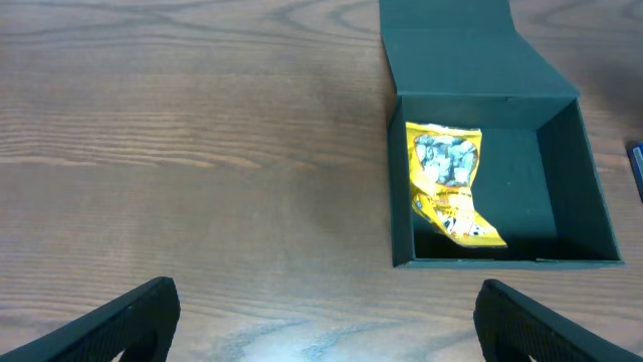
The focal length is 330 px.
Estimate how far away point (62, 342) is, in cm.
5.8
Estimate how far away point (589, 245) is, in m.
0.33
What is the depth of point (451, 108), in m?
0.38
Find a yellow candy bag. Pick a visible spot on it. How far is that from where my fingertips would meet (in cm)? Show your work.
Where the fingertips would meet: at (321, 296), depth ≈ 9.5 cm
Yellow candy bag: at (443, 146), depth ≈ 38.5 cm
Forward = object depth - fingertip depth = 38.5 - 9.5 = 29.0 cm
Right of the fingertips ≈ 14.2 cm
Down from the fingertips ≈ -7.5 cm
Total distance = √(forward² + right² + down²) = √(29.0² + 14.2² + (-7.5)²) = 33.1 cm
